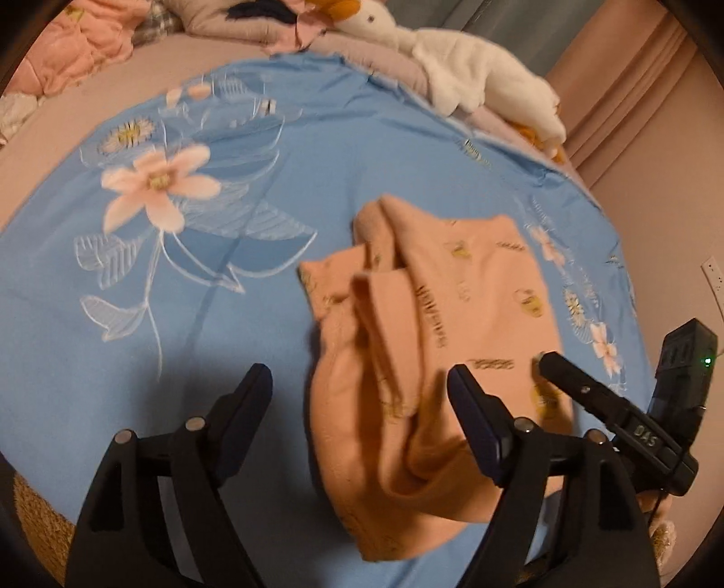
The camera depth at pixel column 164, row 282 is 4.9 inches.
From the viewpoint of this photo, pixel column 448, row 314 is 5.6 inches away.
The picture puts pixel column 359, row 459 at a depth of 4.4 inches.
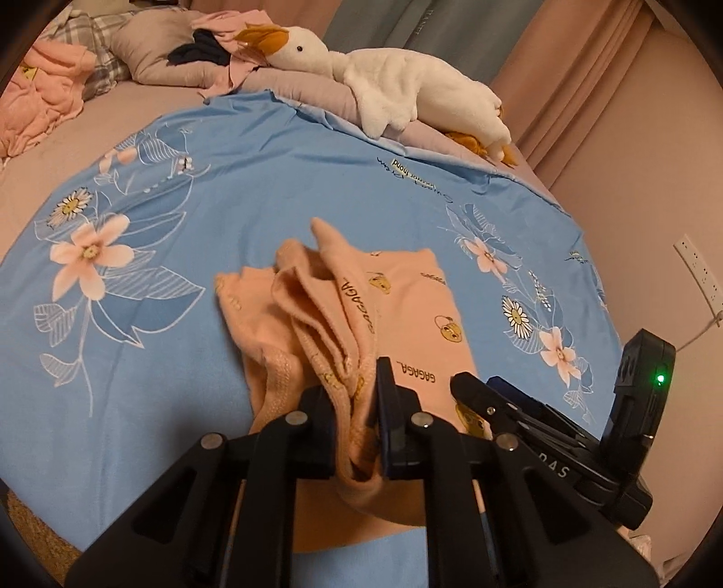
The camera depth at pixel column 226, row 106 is 15.2 inches.
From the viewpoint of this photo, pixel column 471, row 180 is 23.4 inches away.
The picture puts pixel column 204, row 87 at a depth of 17.4 inches.
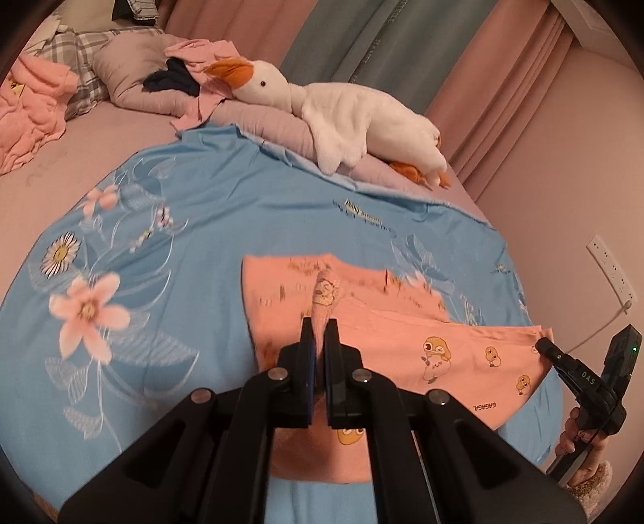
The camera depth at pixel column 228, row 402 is 2.6 inches.
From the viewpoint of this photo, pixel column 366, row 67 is 37.8 inches away.
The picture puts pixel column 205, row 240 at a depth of 11.5 inches.
